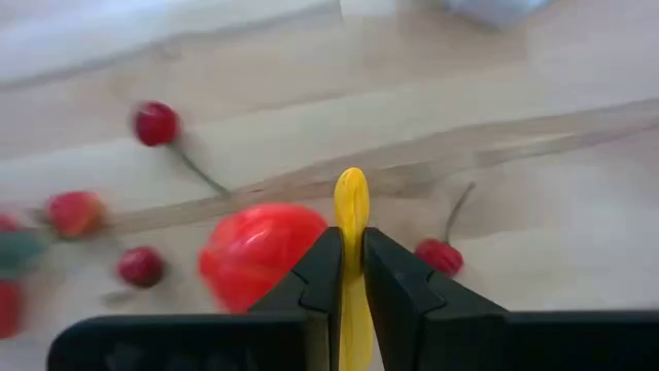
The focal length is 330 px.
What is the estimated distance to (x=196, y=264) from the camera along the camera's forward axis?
187 mm

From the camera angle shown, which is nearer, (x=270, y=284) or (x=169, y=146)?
(x=270, y=284)

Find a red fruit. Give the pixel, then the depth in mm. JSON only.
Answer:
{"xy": [258, 253], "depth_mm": 137}

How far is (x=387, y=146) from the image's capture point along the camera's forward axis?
0.602 feet

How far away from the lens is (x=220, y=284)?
0.145 m

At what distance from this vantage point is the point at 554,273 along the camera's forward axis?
0.551ft

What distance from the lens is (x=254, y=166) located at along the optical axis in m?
0.189

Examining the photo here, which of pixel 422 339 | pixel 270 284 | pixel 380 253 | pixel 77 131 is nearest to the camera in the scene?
pixel 422 339

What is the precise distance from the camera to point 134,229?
192 millimetres

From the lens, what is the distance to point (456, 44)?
0.186m

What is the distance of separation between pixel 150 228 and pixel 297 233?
10.2 centimetres

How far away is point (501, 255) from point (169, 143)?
0.636 ft

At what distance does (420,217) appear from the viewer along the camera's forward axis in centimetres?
17.8

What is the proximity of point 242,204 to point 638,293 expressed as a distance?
0.206m

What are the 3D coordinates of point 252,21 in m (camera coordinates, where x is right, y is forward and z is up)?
(-0.045, 0.200, 0.097)

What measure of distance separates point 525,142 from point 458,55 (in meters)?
0.060

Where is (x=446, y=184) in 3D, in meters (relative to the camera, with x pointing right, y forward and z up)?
(0.063, 0.178, -0.001)

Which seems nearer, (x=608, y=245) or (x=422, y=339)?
(x=422, y=339)
